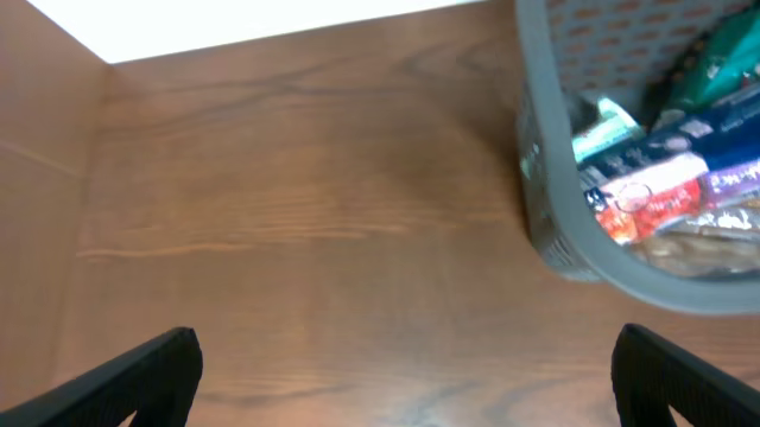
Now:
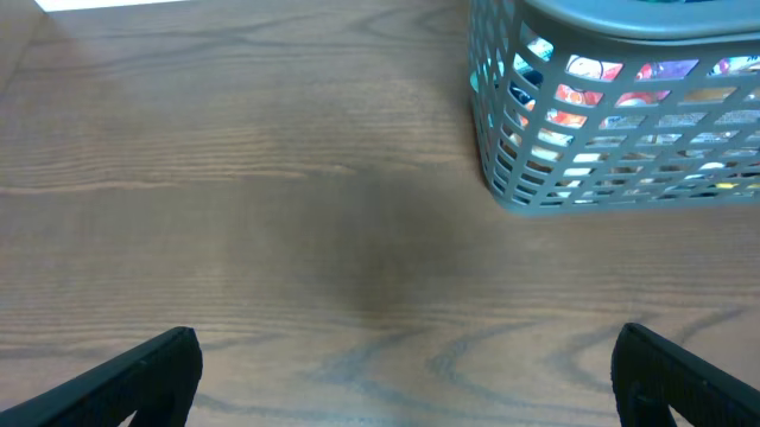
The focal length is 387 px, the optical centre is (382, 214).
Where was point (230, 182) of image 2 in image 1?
[301, 242]
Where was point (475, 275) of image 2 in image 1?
[524, 333]
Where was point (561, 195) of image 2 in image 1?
hidden
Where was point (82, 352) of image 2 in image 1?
[204, 396]
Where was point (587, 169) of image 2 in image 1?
hidden
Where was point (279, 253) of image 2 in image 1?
[351, 311]
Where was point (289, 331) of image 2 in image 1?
[366, 382]
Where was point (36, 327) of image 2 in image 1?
hidden
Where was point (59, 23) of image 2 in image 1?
[124, 76]
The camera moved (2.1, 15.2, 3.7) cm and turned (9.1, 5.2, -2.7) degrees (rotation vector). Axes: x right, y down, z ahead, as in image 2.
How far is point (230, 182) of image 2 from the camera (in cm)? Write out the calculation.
In image 1: (301, 242)
Lens distortion: small
Corrected for the turn = (301, 242) rotated by (-9.1, -5.2, 2.7) degrees = (258, 302)
Shift in y = 302 - 182 = 120 px
Pixels from centre = 302 - 214 = 88 px
Depth = (focal length × move down - pixels from centre × move ahead) / shift = (387 × 15.2 - 88 × 3.7) / 120 = (5882.4 - 325.6) / 120 = 5556.8 / 120 = 46.3 cm
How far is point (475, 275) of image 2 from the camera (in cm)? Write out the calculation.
In image 1: (524, 333)
Lens distortion: small
Corrected for the turn = (524, 333) rotated by (-9.1, -5.2, 2.7) degrees = (486, 406)
Shift in y = 406 - 275 = 131 px
Pixels from centre = 406 - 214 = 192 px
Depth = (focal length × move down - pixels from centre × move ahead) / shift = (387 × 15.2 - 192 × 3.7) / 131 = (5882.4 - 710.4) / 131 = 5172 / 131 = 39.5 cm
